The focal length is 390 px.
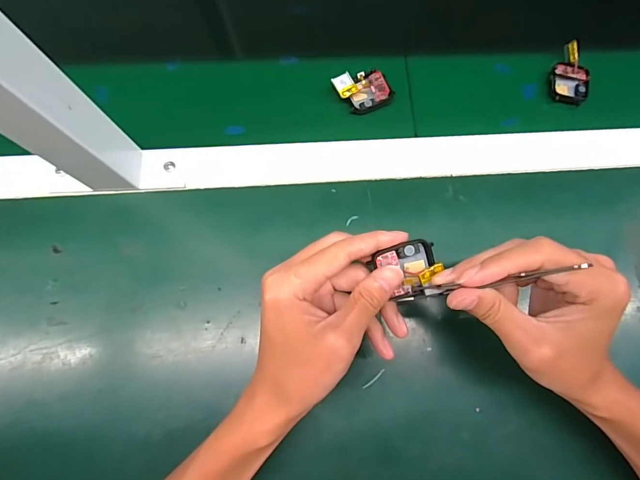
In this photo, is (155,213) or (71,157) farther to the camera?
(155,213)

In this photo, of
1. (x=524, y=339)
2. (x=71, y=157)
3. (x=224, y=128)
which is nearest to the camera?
(x=524, y=339)

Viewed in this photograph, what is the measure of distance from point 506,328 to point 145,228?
0.307m

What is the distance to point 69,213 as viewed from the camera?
1.196 ft

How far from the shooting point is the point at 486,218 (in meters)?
0.351

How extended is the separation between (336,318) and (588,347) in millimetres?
157

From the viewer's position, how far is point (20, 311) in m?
0.345

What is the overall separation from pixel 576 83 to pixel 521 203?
149 millimetres

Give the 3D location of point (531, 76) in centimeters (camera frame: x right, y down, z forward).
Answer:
(22.7, -17.4, 39.5)

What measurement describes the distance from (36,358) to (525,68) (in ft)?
1.746

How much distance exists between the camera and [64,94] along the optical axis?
272 millimetres

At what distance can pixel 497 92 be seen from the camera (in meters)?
0.385

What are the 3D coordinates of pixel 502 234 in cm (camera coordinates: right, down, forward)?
(17.1, -0.5, 35.0)

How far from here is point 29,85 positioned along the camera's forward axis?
0.242m

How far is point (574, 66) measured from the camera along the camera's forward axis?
0.374m

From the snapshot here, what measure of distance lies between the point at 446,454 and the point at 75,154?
0.361 meters

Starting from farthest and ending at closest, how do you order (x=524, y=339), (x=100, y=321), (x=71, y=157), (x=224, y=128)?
1. (x=224, y=128)
2. (x=100, y=321)
3. (x=71, y=157)
4. (x=524, y=339)

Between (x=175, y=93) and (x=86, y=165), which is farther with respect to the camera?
(x=175, y=93)

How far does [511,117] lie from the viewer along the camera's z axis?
37.4 cm

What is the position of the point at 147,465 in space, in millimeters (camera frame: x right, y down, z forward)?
(-131, 173, 312)

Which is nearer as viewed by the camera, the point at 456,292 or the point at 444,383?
the point at 456,292

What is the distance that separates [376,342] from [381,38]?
1.052 m

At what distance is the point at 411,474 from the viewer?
0.988ft
